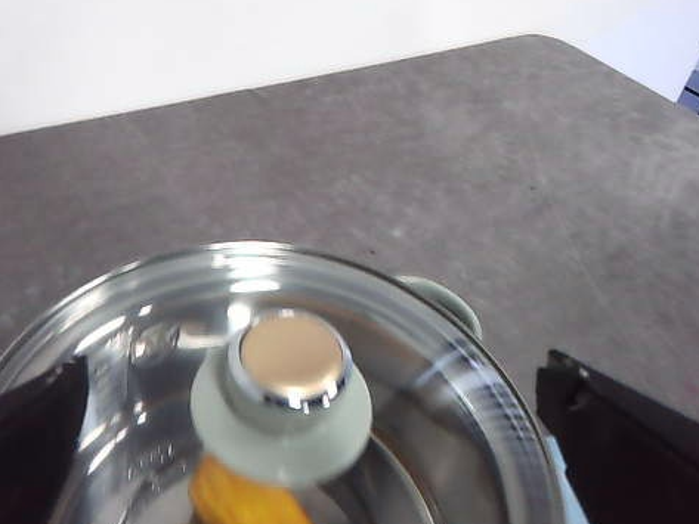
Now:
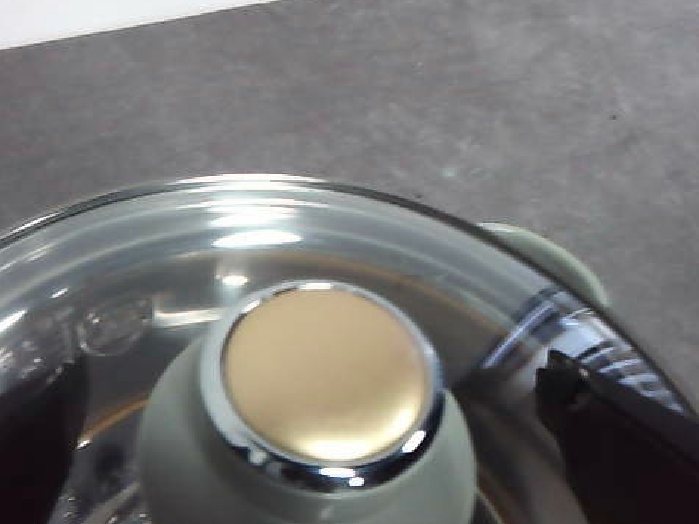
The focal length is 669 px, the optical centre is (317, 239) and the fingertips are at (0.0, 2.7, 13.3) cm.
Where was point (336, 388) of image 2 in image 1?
[296, 365]
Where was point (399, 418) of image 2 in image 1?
[326, 380]
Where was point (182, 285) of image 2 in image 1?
[202, 316]
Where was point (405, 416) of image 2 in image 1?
[329, 379]
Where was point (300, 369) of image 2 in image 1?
[279, 356]
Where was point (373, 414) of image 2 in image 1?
[314, 378]
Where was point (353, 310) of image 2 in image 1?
[308, 327]
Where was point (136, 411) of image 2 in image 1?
[172, 399]
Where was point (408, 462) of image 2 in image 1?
[330, 402]
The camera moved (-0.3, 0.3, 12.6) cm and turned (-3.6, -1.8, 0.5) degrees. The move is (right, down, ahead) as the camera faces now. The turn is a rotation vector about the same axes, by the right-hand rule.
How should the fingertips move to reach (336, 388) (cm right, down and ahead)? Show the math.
Same point in image 1: (296, 365)
Lens distortion: small
Corrected for the turn = (296, 365) rotated by (3.6, 1.8, -0.5) degrees = (318, 322)
Parallax in y = 322 - 388 = -66 px
Pixels from centre = 322 - 239 = 83 px
Depth = (focal length * move down - pixels from centre * move ahead) / parallax = (669 * 0.3 - 83 * 12.6) / (-66) = (200.7 - 1045.8) / (-66) = -845.1 / (-66) = 12.8 cm
Right of the camera = (x - centre x) * depth / focal length = (336 - 317) * 12.8 / 669 = 0.4 cm
Down from the camera = (y - centre y) * depth / focal length = (388 - 239) * 12.8 / 669 = 2.9 cm
From the fingertips = (right, down, depth) - fingertips = (0.4, 2.9, 12.8) - (0.0, 2.7, 13.3) = (0.4, 0.2, -0.5) cm
Between the fingers? yes
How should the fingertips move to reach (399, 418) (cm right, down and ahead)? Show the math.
Same point in image 1: (326, 380)
Lens distortion: small
Corrected for the turn = (326, 380) rotated by (3.6, 1.8, -0.5) degrees = (348, 337)
Parallax in y = 337 - 418 = -81 px
Pixels from centre = 337 - 239 = 98 px
Depth = (focal length * move down - pixels from centre * move ahead) / parallax = (669 * 0.3 - 98 * 12.6) / (-81) = (200.7 - 1234.8) / (-81) = -1034.1 / (-81) = 12.8 cm
Right of the camera = (x - centre x) * depth / focal length = (399 - 317) * 12.8 / 669 = 1.6 cm
Down from the camera = (y - centre y) * depth / focal length = (418 - 239) * 12.8 / 669 = 3.4 cm
From the fingertips = (right, down, depth) - fingertips = (1.6, 3.4, 12.8) - (0.0, 2.7, 13.3) = (1.6, 0.7, -0.5) cm
Between the fingers? yes
